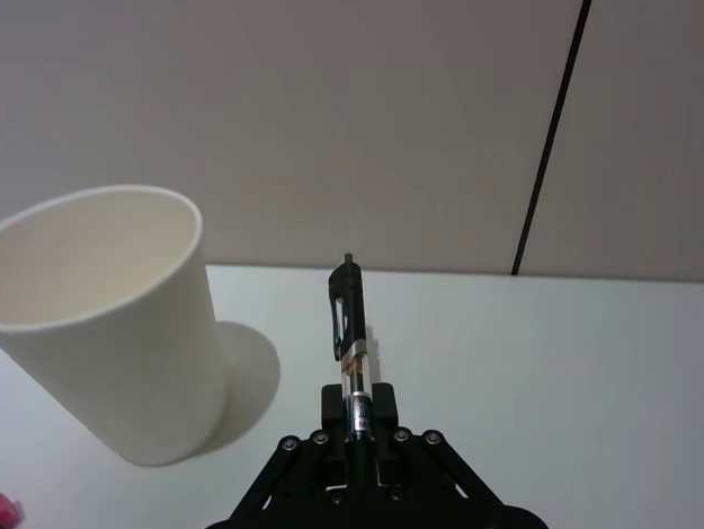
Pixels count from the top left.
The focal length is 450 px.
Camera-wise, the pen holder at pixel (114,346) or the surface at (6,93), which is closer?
the pen holder at pixel (114,346)

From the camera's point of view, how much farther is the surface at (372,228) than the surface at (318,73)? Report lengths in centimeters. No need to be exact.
6 cm

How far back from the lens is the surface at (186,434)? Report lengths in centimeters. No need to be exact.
21 cm

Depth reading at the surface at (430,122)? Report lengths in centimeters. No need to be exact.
25 cm

